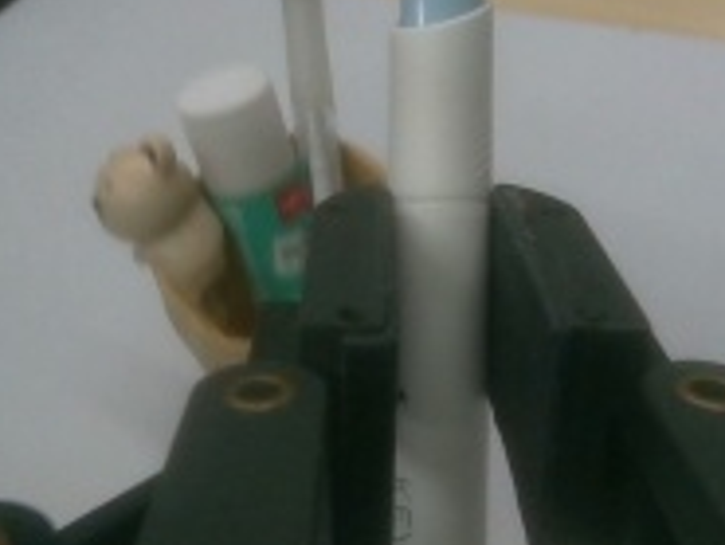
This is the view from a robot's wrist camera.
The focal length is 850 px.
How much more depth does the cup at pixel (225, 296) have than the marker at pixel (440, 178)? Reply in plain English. Close to 15.5 cm.
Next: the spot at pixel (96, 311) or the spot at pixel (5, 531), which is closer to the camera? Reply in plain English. That would be the spot at pixel (5, 531).
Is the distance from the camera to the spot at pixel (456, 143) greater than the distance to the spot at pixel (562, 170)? No
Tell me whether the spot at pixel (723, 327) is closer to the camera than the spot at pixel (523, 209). No
